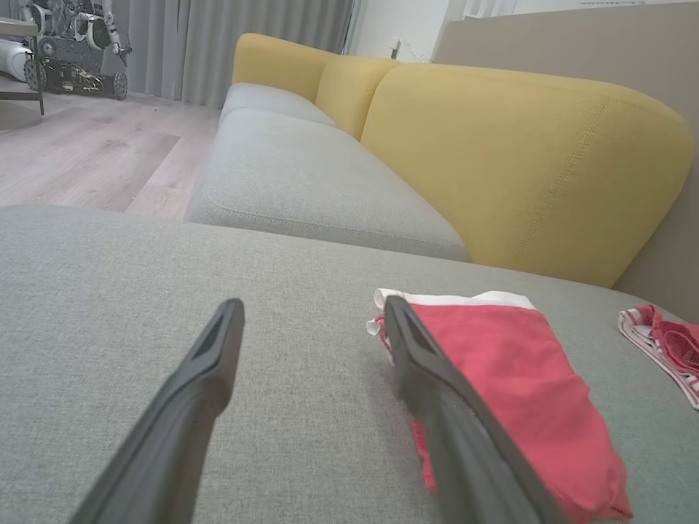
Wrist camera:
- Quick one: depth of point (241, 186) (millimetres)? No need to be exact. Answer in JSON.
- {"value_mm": 640}
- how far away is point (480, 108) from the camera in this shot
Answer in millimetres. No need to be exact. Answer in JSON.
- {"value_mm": 874}
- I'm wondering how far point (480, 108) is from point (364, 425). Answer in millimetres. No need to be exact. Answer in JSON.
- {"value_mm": 847}
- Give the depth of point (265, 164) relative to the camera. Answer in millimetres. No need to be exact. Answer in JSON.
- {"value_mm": 757}
